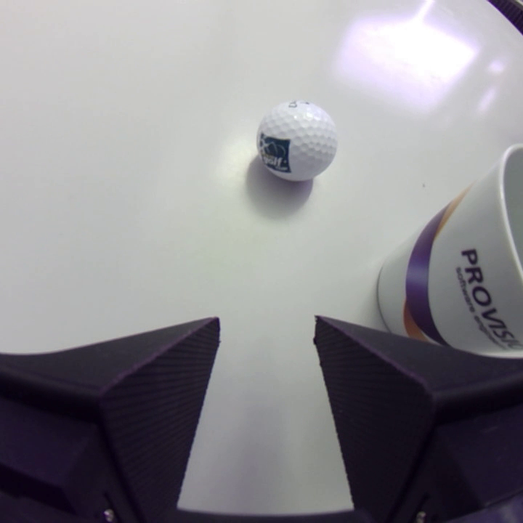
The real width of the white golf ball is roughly 39 millimetres.
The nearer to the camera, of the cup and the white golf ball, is the cup.
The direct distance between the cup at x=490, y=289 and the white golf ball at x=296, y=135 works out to 106 millimetres.
